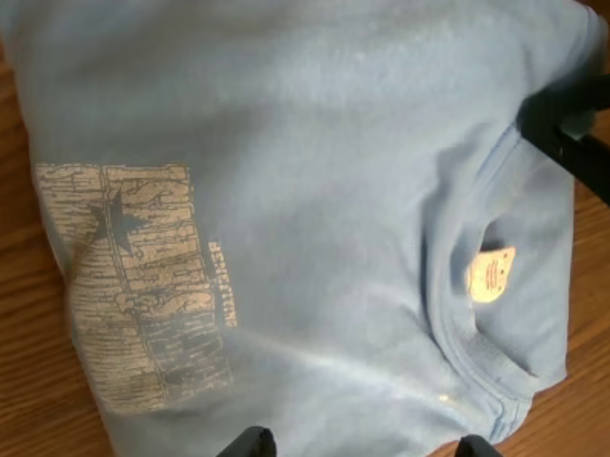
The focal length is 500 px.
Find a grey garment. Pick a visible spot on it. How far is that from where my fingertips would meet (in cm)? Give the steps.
Where the fingertips would meet: at (363, 453), depth ≈ 9.5 cm
Grey garment: at (290, 167), depth ≈ 16.7 cm
Forward = object depth - fingertip depth = 16.7 - 9.5 = 7.2 cm
Right of the fingertips ≈ -2.5 cm
Down from the fingertips ≈ -7.0 cm
Total distance = √(forward² + right² + down²) = √(7.2² + (-2.5)² + (-7.0)²) = 10.3 cm
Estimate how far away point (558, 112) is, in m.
0.188
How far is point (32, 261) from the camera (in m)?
0.195
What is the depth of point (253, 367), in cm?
19.1
